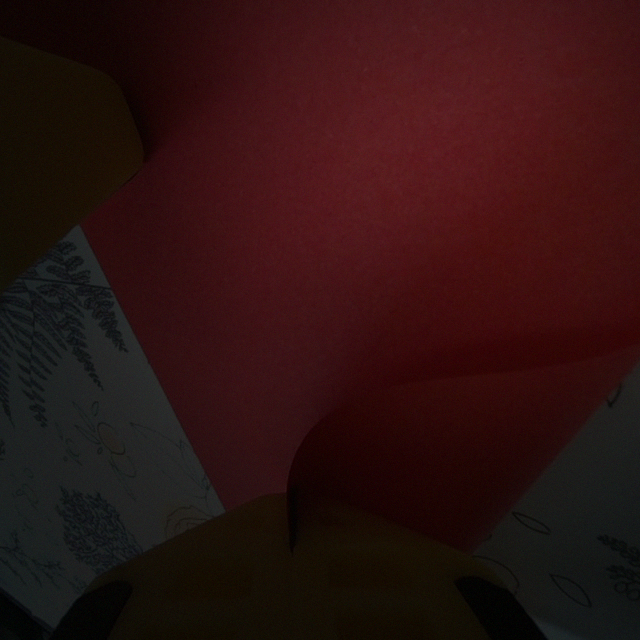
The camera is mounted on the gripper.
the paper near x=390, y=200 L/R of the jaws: right
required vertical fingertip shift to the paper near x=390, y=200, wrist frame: 5.7 cm up
